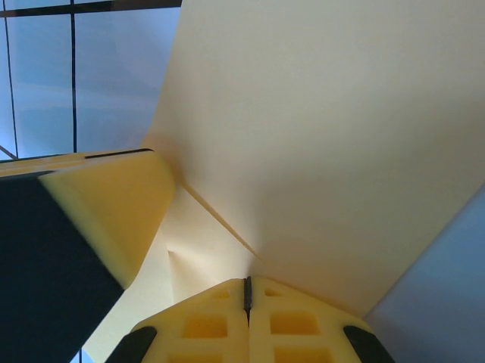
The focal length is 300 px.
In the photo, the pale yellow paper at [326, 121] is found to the right of the gripper.
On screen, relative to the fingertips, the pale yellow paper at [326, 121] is higher.
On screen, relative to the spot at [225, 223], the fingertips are lower.
